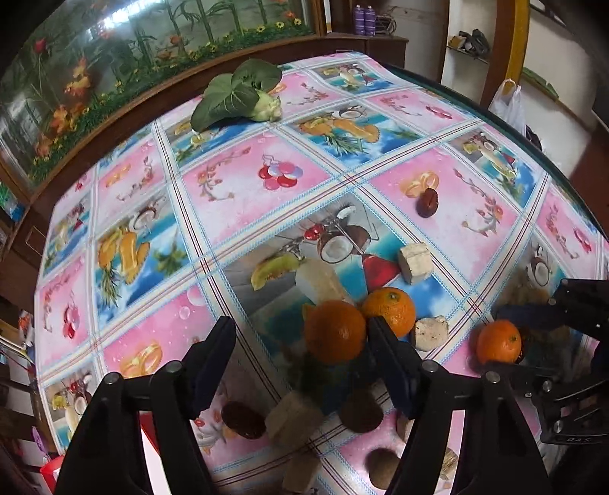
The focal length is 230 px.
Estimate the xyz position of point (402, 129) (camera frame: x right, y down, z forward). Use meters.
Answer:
(0.127, -0.161, 0.244)

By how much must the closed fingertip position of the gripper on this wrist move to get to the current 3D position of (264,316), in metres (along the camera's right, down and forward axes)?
(-0.025, 0.004, 0.020)

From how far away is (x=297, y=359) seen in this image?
135 mm

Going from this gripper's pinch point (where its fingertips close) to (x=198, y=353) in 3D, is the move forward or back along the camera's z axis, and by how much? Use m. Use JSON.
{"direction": "back", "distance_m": 0.048}

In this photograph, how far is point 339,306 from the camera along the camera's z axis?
0.392 feet

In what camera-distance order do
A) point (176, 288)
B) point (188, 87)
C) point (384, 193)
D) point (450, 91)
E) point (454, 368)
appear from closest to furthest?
1. point (454, 368)
2. point (176, 288)
3. point (384, 193)
4. point (450, 91)
5. point (188, 87)

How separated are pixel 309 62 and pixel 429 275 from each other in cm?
46.6

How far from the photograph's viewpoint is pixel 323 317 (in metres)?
0.116

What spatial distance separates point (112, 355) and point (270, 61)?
1.290 metres

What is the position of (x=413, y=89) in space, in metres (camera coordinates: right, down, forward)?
(0.211, -0.317, 0.322)

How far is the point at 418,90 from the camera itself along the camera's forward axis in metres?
0.319

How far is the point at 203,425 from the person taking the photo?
11.6 cm

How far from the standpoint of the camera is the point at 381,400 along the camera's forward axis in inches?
4.57

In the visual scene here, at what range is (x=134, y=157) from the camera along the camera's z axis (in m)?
0.279

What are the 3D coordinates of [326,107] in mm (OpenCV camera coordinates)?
(34, -213, 284)

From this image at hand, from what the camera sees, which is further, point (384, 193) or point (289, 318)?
point (384, 193)

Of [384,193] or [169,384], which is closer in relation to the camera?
[169,384]

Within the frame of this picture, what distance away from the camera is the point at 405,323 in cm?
11.7

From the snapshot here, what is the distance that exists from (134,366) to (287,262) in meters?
0.151

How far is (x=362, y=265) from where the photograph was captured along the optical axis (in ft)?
0.528

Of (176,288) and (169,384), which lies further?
(176,288)

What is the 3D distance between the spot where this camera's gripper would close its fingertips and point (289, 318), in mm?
20

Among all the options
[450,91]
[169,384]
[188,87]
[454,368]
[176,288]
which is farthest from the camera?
[188,87]

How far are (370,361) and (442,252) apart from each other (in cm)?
9.9

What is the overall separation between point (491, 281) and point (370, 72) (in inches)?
18.01

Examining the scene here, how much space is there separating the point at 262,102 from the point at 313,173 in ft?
0.455

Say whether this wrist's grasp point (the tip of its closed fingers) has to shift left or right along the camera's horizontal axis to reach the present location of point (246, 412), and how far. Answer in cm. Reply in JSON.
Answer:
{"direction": "left", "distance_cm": 3.2}
